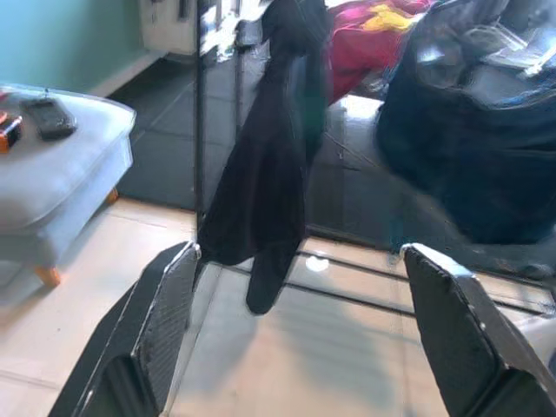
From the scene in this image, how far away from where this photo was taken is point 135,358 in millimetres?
67

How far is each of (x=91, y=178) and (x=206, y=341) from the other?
0.493 metres

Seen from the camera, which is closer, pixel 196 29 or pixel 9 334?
pixel 196 29

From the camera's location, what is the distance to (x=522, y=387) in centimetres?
6.5

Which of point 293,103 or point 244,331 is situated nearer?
point 293,103

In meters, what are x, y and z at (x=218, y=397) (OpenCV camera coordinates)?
(-0.146, 0.431, 0.798)

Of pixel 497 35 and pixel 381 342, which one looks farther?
pixel 381 342

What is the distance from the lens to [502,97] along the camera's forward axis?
485 millimetres

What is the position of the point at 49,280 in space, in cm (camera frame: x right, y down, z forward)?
(-61.7, 19.3, 92.8)

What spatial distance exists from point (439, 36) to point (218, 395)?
0.834 m

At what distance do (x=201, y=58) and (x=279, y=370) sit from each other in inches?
27.71

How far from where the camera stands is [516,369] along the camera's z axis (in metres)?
0.064

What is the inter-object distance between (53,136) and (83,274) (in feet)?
1.276

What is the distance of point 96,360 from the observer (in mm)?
67

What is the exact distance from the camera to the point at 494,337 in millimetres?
69

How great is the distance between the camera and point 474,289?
0.080 meters

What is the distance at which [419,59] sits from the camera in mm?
557

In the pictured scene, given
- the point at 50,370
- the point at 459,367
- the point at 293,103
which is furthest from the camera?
the point at 50,370

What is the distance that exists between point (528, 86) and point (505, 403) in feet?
1.752

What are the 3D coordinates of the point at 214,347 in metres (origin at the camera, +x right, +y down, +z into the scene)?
(-0.171, 0.348, 0.880)

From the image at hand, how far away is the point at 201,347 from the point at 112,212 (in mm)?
584

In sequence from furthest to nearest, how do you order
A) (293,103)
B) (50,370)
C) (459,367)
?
(50,370)
(293,103)
(459,367)

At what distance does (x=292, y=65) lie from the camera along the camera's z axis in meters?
0.493
